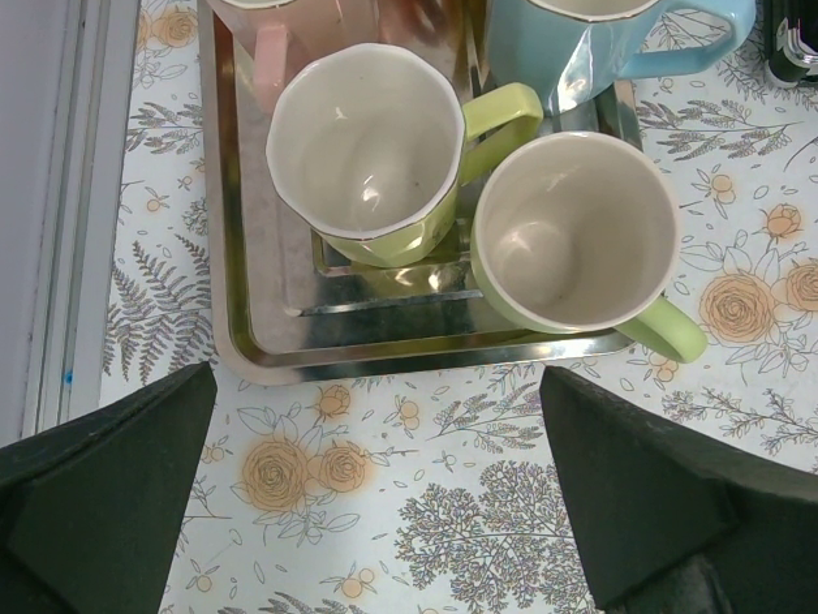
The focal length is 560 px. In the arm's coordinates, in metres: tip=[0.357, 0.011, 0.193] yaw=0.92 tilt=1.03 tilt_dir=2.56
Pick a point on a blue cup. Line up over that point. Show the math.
Blue cup: pixel (595, 29)
Spot straight below the gripper: (418, 386)
Gap right in the picture ≈ 0.082 m
Gap up in the picture ≈ 0.144 m
Picture right, in the arm's axes = (cos(yaw), sin(yaw)) = (cos(0.92), sin(0.92)) = (0.606, 0.796)
Picture up, in the arm's axes = (-sin(yaw), cos(yaw)) = (-0.796, 0.606)
Move = gap right × picture right + gap up × picture up = 0.082 × (0.606, 0.796) + 0.144 × (-0.796, 0.606) = (-0.065, 0.153) m
Goal = tip + move = (0.357, 0.011) + (-0.065, 0.153) = (0.292, 0.164) m
Distance to move = √((-0.065)² + 0.153²) = 0.166 m
Lined up already (within 0.02 m)? 0.166 ≥ 0.02, so no
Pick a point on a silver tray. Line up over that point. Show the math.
Silver tray: pixel (250, 340)
Spot straight below the gripper: (418, 386)
Gap right in the picture ≈ -0.102 m
Gap up in the picture ≈ 0.028 m
Picture right, in the arm's axes = (cos(yaw), sin(yaw)) = (cos(0.92), sin(0.92)) = (0.606, 0.796)
Picture up, in the arm's axes = (-sin(yaw), cos(yaw)) = (-0.796, 0.606)
Move = gap right × picture right + gap up × picture up = -0.102 × (0.606, 0.796) + 0.028 × (-0.796, 0.606) = (-0.084, -0.064) m
Goal = tip + move = (0.357, 0.011) + (-0.084, -0.064) = (0.273, -0.053) m
Distance to move = √((-0.084)² + (-0.064)²) = 0.106 m
Lined up already (within 0.02 m)? 0.106 ≥ 0.02, so no
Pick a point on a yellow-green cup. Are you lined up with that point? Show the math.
Yellow-green cup: pixel (365, 150)
Spot straight below the gripper: (418, 386)
Gap right in the picture ≈ -0.027 m
Gap up in the picture ≈ 0.134 m
Picture right, in the arm's axes = (cos(yaw), sin(yaw)) = (cos(0.92), sin(0.92)) = (0.606, 0.796)
Picture up, in the arm's axes = (-sin(yaw), cos(yaw)) = (-0.796, 0.606)
Move = gap right × picture right + gap up × picture up = -0.027 × (0.606, 0.796) + 0.134 × (-0.796, 0.606) = (-0.123, 0.060) m
Goal = tip + move = (0.357, 0.011) + (-0.123, 0.060) = (0.234, 0.071) m
Distance to move = √((-0.123)² + 0.060²) = 0.137 m
Lined up (within 0.02 m)? 0.137 ≥ 0.02, so no
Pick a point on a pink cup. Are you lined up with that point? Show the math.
Pink cup: pixel (304, 20)
Spot straight below the gripper: (418, 386)
Gap right in the picture ≈ -0.043 m
Gap up in the picture ≈ 0.164 m
Picture right, in the arm's axes = (cos(yaw), sin(yaw)) = (cos(0.92), sin(0.92)) = (0.606, 0.796)
Picture up, in the arm's axes = (-sin(yaw), cos(yaw)) = (-0.796, 0.606)
Move = gap right × picture right + gap up × picture up = -0.043 × (0.606, 0.796) + 0.164 × (-0.796, 0.606) = (-0.157, 0.065) m
Goal = tip + move = (0.357, 0.011) + (-0.157, 0.065) = (0.200, 0.076) m
Distance to move = √((-0.157)² + 0.065²) = 0.170 m
Lined up (within 0.02 m)? 0.170 ≥ 0.02, so no
